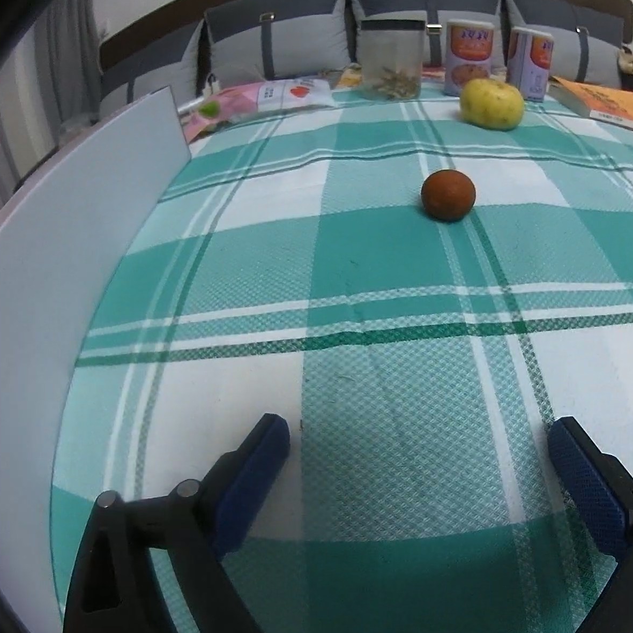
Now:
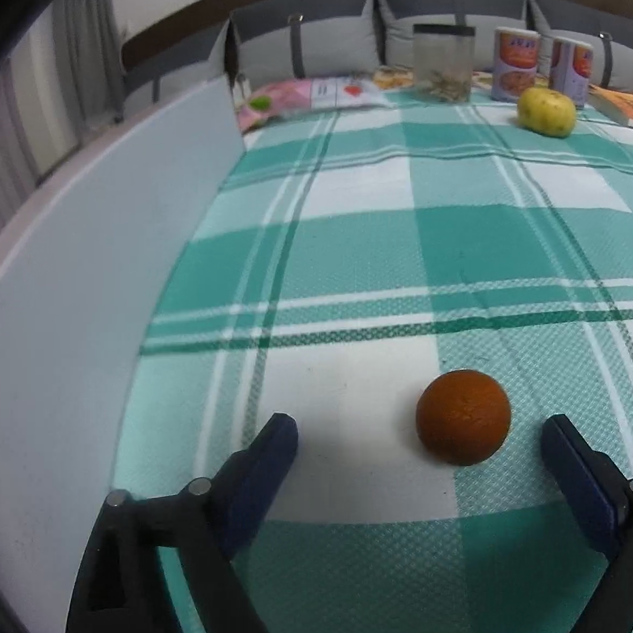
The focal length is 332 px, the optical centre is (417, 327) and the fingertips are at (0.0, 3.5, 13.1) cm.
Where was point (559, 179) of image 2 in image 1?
[489, 174]
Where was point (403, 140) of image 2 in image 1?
[333, 141]
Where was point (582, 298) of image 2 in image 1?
[479, 308]
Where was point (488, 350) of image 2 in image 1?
[353, 369]
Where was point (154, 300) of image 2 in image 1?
[90, 313]
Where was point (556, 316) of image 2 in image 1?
[439, 330]
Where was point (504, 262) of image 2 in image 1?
[396, 270]
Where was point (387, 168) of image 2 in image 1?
[308, 173]
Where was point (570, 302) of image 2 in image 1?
[461, 313]
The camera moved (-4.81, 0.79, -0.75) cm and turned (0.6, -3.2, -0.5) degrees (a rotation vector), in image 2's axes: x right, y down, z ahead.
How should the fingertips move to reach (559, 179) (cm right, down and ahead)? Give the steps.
In image 1: (489, 174)
Lens distortion: too large to triangulate
Depth ≈ 23.3 cm
Right of the camera ≈ 11.6 cm
Down from the camera ≈ -12.0 cm
Offset = (right, down, depth) - fingertips = (11.6, -12.0, 23.3) - (0.0, 3.5, 13.1) = (11.6, -15.5, 10.2) cm
Is that point where the fingertips would close? no
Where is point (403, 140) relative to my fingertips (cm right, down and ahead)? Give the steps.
In image 1: (333, 141)
Lens distortion: too large to triangulate
Depth ≈ 28.2 cm
Right of the camera ≈ -1.3 cm
Down from the camera ≈ -17.9 cm
Offset = (right, down, depth) - fingertips = (-1.3, -17.9, 28.2) - (0.0, 3.5, 13.1) = (-1.3, -21.4, 15.1) cm
Is that point where the fingertips would close? no
